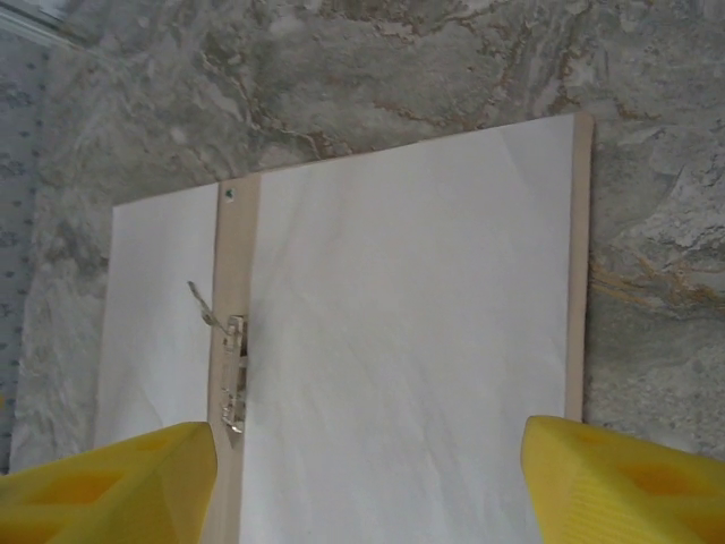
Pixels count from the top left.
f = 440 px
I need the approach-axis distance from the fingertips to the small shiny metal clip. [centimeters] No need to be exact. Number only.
20
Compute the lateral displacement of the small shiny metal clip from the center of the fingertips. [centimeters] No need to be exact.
left 9
